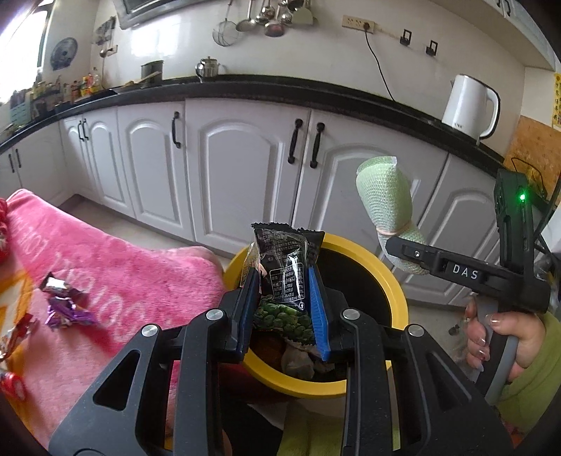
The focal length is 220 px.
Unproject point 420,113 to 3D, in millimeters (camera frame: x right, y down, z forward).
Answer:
(684, -537, 789)

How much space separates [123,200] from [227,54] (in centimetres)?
96.6

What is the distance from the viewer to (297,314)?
0.354 feet

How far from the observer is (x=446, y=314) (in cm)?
76.3

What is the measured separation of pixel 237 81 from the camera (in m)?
0.497

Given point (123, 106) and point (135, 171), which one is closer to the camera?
point (123, 106)

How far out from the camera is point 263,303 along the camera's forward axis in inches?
4.56

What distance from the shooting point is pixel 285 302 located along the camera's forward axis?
0.379 ft

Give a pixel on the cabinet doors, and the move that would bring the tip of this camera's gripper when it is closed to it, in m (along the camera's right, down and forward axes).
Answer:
(241,179), offset (-0.122, -0.174, 0.534)

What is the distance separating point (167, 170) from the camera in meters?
0.723

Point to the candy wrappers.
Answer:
[64, 309]

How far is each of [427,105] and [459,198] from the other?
24.19 inches

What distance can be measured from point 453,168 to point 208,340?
67.3cm

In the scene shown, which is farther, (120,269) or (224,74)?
(224,74)

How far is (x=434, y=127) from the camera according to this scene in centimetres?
40.2

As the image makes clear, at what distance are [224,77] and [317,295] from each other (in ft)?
3.982

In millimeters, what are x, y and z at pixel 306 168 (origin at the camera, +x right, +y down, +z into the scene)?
(74, -153, 588)

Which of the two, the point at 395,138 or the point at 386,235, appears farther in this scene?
the point at 395,138

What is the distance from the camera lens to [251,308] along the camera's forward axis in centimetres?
9.3
